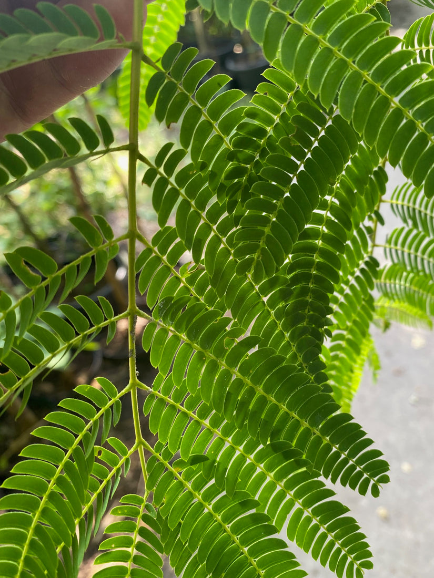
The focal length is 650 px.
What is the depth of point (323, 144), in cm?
160.3
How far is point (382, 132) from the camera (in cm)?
155.0
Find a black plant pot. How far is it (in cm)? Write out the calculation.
Location: (246, 70)
Endpoints: (224, 64), (260, 74)
Apparent size = √((260 - 224)² + (74 - 64)²) = 37 px
Physical size ≈ 22.0 cm
Depth = focal length · physical size / apparent size = 650 · 22.0 / 37 = 386.5 cm
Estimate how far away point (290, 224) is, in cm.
160.3
